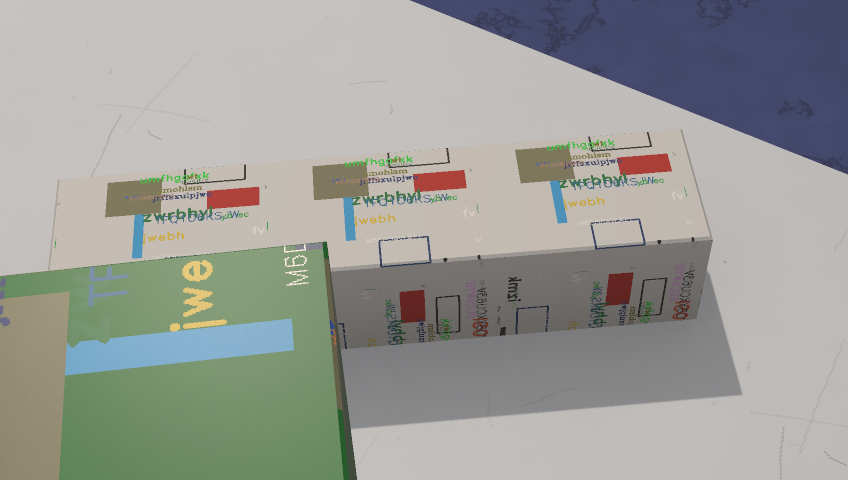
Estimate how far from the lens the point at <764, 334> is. 17.1 inches.
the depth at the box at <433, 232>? 16.2 inches.
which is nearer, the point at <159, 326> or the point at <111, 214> The point at <159, 326>.
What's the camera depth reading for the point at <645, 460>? 16.1 inches.
